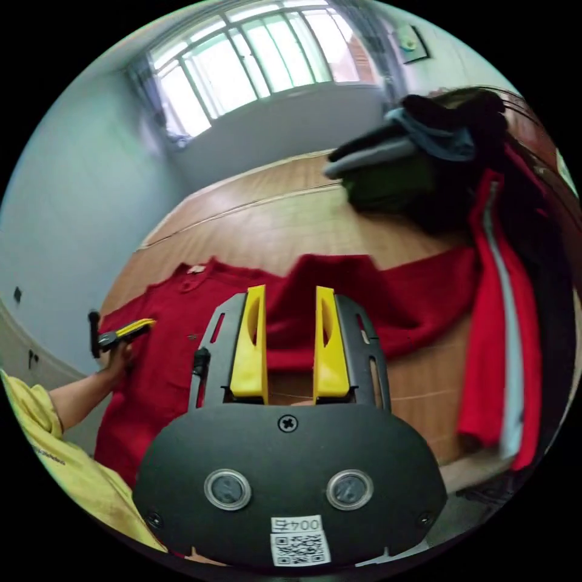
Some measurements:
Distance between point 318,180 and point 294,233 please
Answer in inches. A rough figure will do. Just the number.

14

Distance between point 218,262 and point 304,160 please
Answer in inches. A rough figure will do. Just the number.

34

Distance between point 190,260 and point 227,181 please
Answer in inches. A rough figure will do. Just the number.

36

